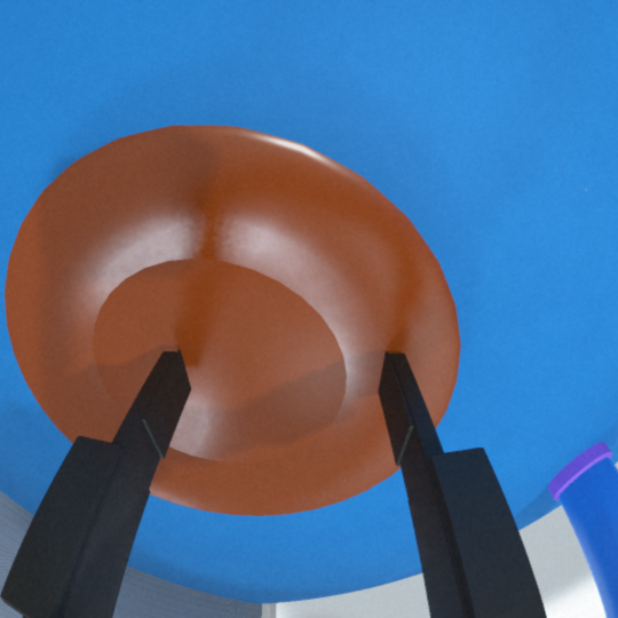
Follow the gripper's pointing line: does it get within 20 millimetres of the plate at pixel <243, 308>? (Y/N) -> N.
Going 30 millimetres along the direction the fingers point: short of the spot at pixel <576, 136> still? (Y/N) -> N.
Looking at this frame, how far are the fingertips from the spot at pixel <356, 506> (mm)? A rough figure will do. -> 163 millimetres.
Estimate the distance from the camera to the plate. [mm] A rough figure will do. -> 120 millimetres.
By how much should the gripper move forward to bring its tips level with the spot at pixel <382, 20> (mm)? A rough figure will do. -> 12 millimetres.
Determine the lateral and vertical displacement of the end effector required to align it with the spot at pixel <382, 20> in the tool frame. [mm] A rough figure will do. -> Right: 36 millimetres, up: 136 millimetres.
